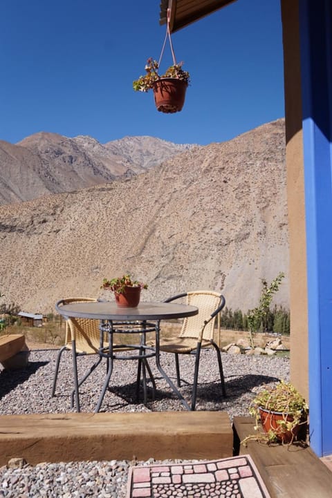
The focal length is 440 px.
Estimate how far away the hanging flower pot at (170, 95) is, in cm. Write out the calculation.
Opposite edges: (169, 77), (169, 114)
Physical span ≈ 25.4 cm
Apparent span = 114 - 77 = 37 px
Depth = focal length · physical span / apparent span = 440 · 25.4 / 37 = 302.1 cm
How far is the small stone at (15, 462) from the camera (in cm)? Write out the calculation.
Opposite edges: (6, 464), (26, 462)
Physical span ≈ 9.2 cm
Apparent span = √((26 - 6)² + (464 - 462)²) = 20 px
Depth = focal length · physical span / apparent span = 440 · 9.2 / 20 = 202.4 cm
